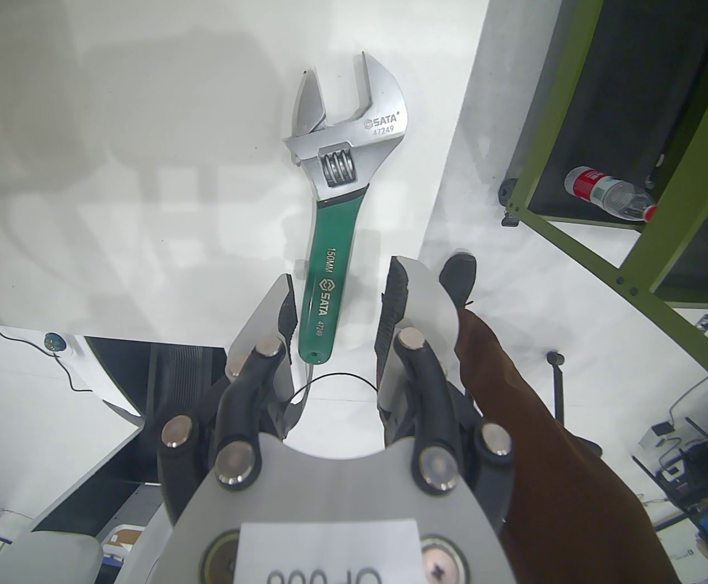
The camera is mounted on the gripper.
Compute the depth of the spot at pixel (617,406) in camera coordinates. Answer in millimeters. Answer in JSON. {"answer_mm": 1423}
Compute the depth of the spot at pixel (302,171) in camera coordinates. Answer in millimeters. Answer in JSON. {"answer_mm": 109}
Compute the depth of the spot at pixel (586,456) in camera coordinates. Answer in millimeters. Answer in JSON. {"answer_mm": 394}
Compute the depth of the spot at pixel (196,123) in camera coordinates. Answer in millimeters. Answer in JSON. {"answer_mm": 97}
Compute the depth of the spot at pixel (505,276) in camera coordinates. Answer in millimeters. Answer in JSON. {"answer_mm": 894}
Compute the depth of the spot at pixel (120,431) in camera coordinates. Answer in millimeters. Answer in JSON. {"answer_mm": 1342}
